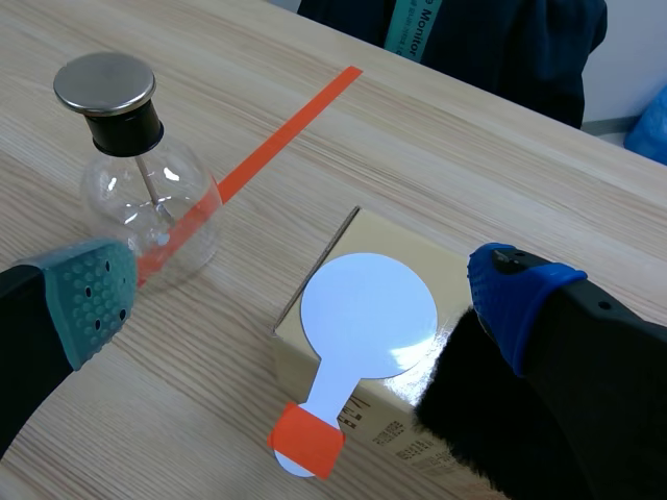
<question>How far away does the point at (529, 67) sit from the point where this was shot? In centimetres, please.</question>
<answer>It's roughly 54.5 centimetres from the lens.</answer>
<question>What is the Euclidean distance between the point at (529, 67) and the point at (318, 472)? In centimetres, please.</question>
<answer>My estimate is 57.1 centimetres.</answer>
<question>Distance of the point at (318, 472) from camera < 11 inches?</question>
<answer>yes</answer>
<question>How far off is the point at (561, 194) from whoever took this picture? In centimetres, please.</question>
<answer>It's about 41.6 centimetres away.</answer>
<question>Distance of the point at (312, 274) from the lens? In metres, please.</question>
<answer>I'd estimate 0.223 metres.</answer>
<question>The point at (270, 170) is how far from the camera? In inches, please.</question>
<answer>I'd estimate 15.7 inches.</answer>
